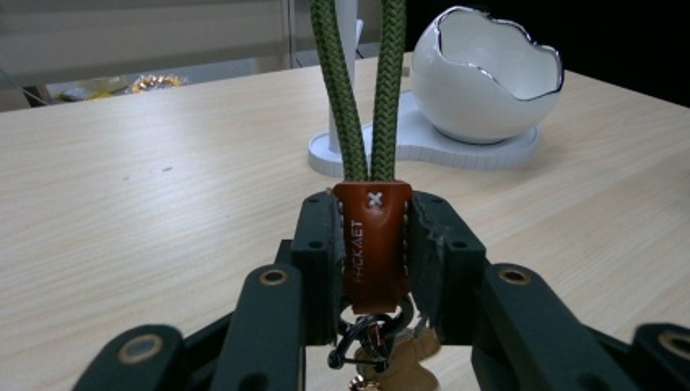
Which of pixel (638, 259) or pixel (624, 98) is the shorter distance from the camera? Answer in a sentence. That would be pixel (638, 259).
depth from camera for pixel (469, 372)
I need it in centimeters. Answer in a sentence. I'd say 18.2cm.
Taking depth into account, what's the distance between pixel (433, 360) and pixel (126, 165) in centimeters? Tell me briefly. Estimated: 29.0cm.
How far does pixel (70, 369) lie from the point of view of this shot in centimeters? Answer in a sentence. It's about 16.9cm away.
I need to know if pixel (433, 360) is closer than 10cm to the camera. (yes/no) no
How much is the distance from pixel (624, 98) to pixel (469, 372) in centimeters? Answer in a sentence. It comes to 49.5cm.
